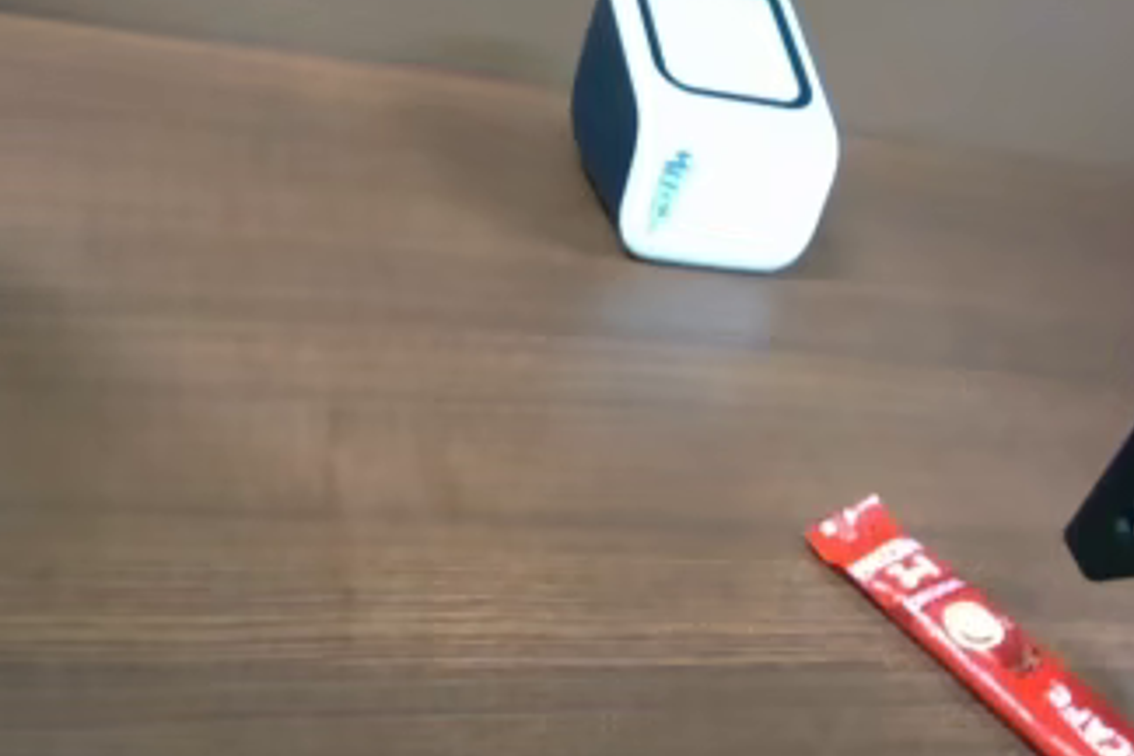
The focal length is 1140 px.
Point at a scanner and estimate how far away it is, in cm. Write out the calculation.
Pixel: (712, 155)
Endpoints: (577, 95), (837, 128)
Span in the image = √((837 − 577)² + (128 − 95)²) = 262 px
True span ≈ 11.0 cm
Distance from the camera = focal length × true span ÷ span in the image = 1140 × 11.0 ÷ 262 = 47.9 cm
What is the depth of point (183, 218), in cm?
41.8
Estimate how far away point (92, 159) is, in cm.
43.7
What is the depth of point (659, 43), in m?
0.454
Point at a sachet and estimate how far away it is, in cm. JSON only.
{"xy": [1062, 722], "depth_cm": 30.6}
